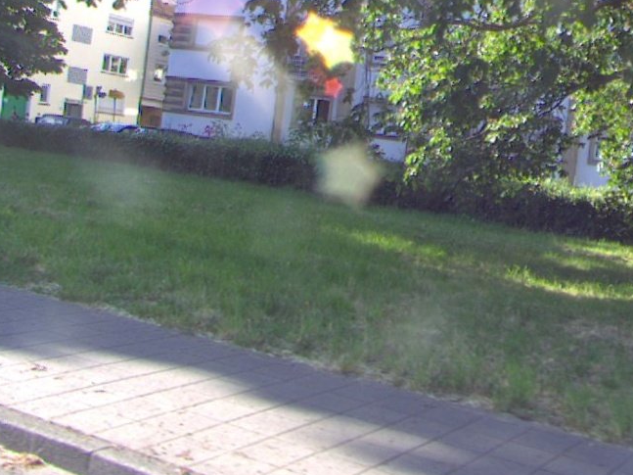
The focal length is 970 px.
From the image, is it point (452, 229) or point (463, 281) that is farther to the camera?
point (452, 229)

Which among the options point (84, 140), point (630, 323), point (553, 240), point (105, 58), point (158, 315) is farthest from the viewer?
point (105, 58)

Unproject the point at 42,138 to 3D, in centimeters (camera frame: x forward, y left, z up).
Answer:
(3230, 855, 306)

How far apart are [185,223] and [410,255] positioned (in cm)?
325

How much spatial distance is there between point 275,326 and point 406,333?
3.33 ft

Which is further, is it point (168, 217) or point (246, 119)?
point (246, 119)

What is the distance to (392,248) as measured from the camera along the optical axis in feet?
47.8

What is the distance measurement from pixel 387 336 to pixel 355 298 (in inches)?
75.2

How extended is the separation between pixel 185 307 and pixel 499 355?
251 centimetres

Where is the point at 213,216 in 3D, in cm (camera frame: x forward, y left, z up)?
(1594, 159, 33)

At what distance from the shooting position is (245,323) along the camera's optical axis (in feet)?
24.3

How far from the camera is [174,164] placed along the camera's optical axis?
29.1 meters

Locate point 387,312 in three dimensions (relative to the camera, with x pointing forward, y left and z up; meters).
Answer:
(8.23, -0.62, -0.61)

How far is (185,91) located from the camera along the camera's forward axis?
164 feet

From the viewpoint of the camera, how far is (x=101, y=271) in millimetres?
8969

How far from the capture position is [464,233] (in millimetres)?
19788

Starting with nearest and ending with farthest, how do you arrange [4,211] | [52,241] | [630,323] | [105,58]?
[630,323]
[52,241]
[4,211]
[105,58]

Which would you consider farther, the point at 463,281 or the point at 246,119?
the point at 246,119

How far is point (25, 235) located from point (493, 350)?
5557mm

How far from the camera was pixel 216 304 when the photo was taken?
7817 mm

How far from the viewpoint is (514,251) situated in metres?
16.9

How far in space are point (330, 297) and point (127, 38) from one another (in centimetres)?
6709

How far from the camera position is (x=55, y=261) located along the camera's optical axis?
9149 mm
